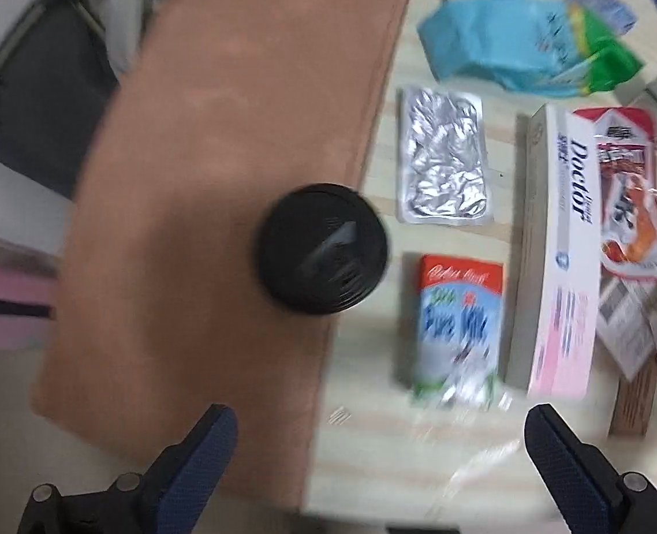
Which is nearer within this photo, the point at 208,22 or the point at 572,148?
the point at 572,148

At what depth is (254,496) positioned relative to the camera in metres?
0.22

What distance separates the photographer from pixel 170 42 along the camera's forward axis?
30.2 centimetres

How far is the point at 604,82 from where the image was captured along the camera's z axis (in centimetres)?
21.7

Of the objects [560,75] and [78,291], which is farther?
[78,291]

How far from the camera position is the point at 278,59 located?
280 mm

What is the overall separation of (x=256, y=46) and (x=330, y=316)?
0.26 m

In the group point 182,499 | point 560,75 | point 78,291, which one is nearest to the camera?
point 182,499

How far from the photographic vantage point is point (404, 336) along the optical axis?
0.23 metres

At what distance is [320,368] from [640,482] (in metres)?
0.20

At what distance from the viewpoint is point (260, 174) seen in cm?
26.0

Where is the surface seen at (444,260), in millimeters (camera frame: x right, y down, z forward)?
(71, -5, 210)

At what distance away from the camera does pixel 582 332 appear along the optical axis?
0.633 ft

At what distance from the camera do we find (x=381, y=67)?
0.27 meters

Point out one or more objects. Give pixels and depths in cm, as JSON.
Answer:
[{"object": "milk carton", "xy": [455, 325], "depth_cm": 20.3}, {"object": "table", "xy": [424, 466], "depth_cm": 21.3}, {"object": "blue-green bag", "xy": [522, 45], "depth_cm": 22.5}, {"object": "long Doctor box", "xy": [559, 264], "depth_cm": 20.2}, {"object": "black lid", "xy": [322, 247], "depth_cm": 23.9}, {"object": "red wrapper", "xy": [634, 200], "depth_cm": 21.7}]

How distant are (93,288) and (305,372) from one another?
200 millimetres

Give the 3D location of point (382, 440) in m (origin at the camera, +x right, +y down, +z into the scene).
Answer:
(0.034, 0.118, 0.220)

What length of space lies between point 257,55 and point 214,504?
3.689 ft
